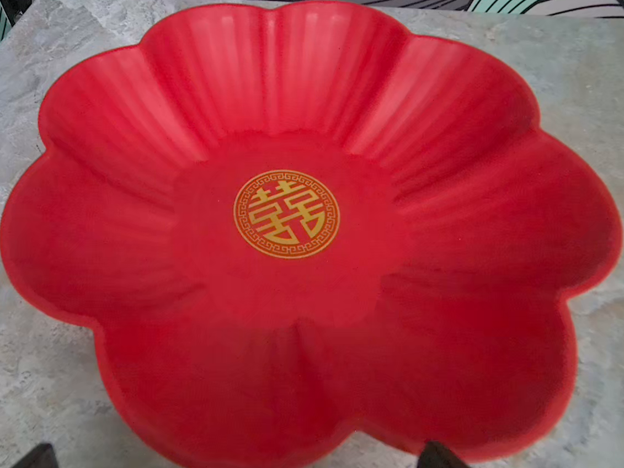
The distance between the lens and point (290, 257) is 19.9 cm.
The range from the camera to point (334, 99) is 25.8 cm.
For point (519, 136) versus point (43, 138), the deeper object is point (519, 136).
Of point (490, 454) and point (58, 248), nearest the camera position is point (490, 454).
